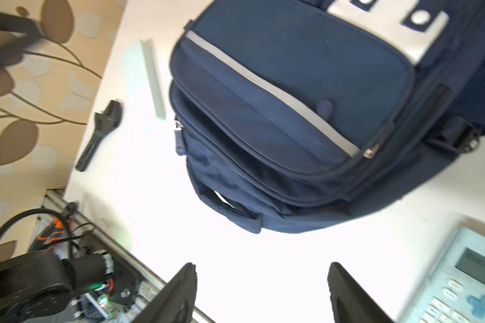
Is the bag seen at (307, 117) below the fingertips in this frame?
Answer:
No.
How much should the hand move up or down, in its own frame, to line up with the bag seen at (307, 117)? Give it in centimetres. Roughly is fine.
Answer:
In the gripper frame, the vertical correction needed to align with the bag seen at (307, 117) is 4 centimetres up.
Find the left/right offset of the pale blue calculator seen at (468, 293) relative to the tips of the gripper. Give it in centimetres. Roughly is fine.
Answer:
To be in line with the pale blue calculator seen at (468, 293), the fingertips should slide 22 centimetres to the right.
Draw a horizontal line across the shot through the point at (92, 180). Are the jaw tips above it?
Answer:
No.
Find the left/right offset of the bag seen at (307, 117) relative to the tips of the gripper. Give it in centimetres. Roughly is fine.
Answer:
To be in line with the bag seen at (307, 117), the fingertips should slide 5 centimetres to the right.
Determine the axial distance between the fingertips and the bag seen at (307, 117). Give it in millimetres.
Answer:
Along the tool axis, the bag seen at (307, 117) sits beyond the tool tip by 125 millimetres.
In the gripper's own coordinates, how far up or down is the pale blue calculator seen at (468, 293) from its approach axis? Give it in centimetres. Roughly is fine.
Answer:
In the gripper frame, the vertical correction needed to align with the pale blue calculator seen at (468, 293) is 12 centimetres down.
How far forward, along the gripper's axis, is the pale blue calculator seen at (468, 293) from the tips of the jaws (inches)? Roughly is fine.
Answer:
Only counting the approach direction, the pale blue calculator seen at (468, 293) is forward of the fingertip plane by 2 inches.
